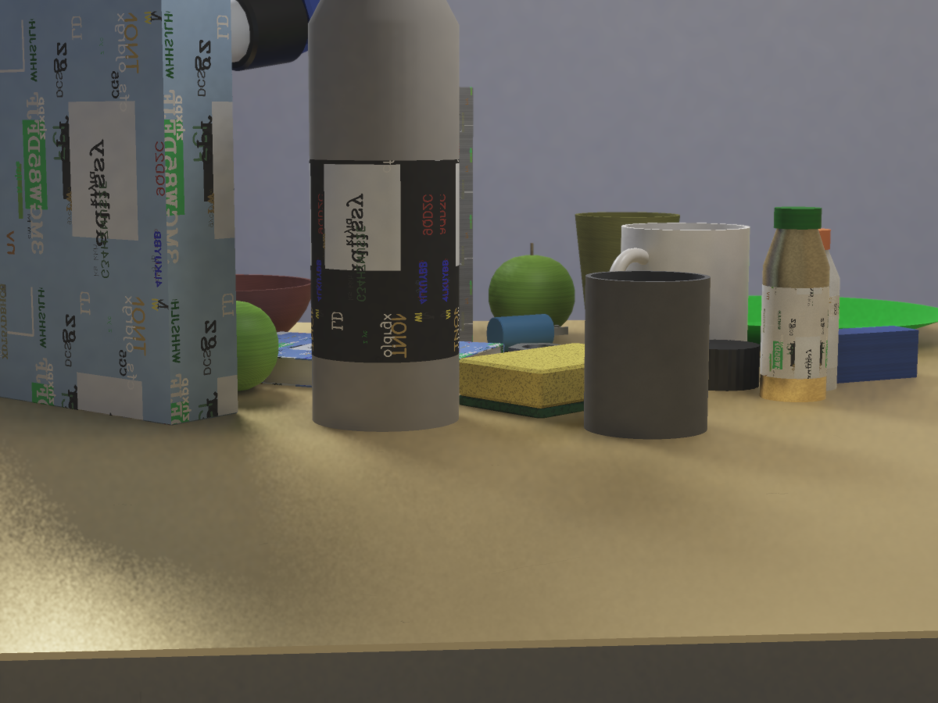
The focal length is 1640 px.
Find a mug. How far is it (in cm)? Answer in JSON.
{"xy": [646, 354], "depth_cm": 91.4}
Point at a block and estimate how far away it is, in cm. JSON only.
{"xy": [877, 354], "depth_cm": 113.4}
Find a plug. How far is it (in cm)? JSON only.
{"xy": [523, 330], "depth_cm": 127.5}
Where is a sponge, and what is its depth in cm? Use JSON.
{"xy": [525, 381], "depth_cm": 99.0}
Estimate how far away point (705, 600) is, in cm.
60.7
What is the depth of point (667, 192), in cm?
367.7
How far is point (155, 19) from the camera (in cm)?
93.2
